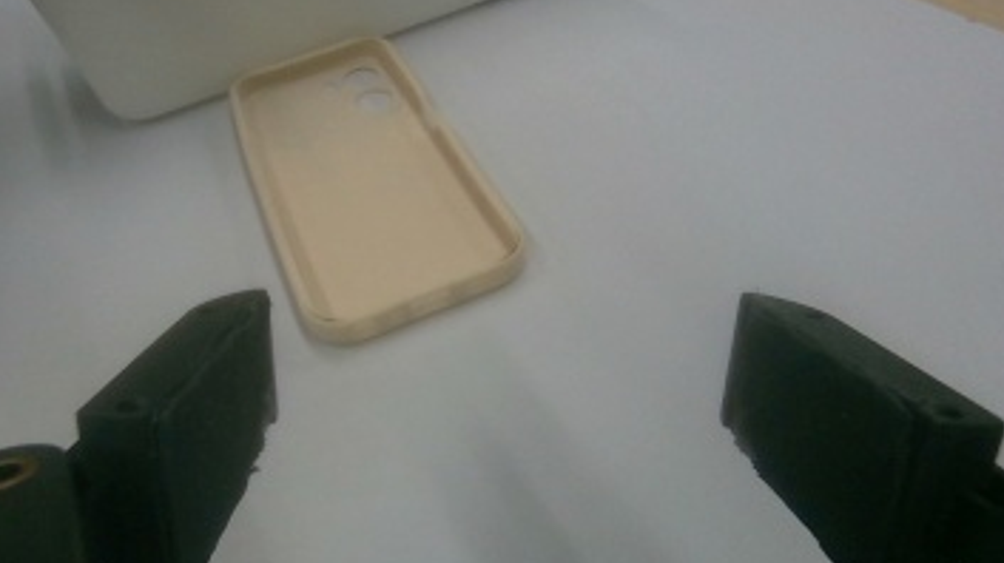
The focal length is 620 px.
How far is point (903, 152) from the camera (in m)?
0.237
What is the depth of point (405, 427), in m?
0.187
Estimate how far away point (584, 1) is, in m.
0.328
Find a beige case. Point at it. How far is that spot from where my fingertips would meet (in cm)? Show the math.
Where the fingertips would meet: pixel (491, 320), depth ~ 11.2 cm
Beige case: pixel (396, 234), depth ~ 23.5 cm
Forward = object depth - fingertip depth = 23.5 - 11.2 = 12.3 cm
Right of the fingertips ~ -2.6 cm
Down from the fingertips ~ -2.5 cm
Straight-line distance = sqrt(forward**2 + right**2 + down**2) = sqrt(12.3**2 + (-2.6)**2 + (-2.5)**2) = 12.8 cm
